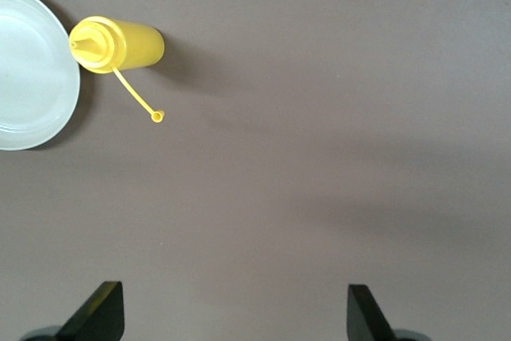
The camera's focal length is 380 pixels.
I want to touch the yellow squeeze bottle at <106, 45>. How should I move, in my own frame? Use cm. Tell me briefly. Roughly 11.8 cm to the left, 13.1 cm up and 16.9 cm forward.
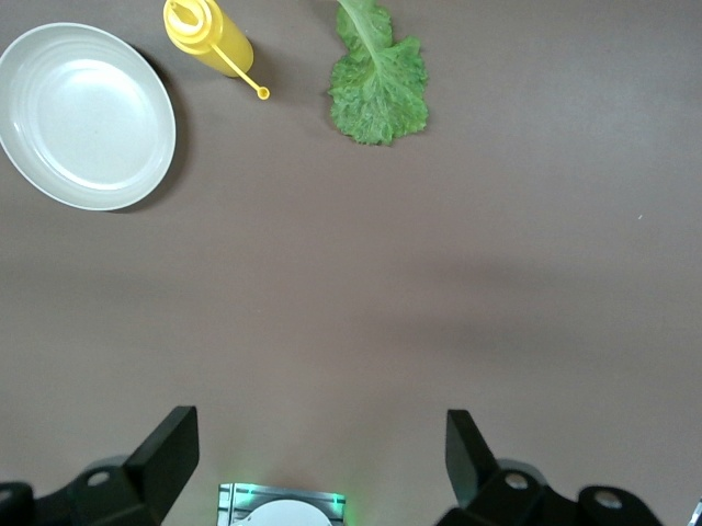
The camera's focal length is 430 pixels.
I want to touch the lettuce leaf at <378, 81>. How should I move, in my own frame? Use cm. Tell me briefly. Roughly 4.2 cm to the right, 22.6 cm up and 33.3 cm forward.
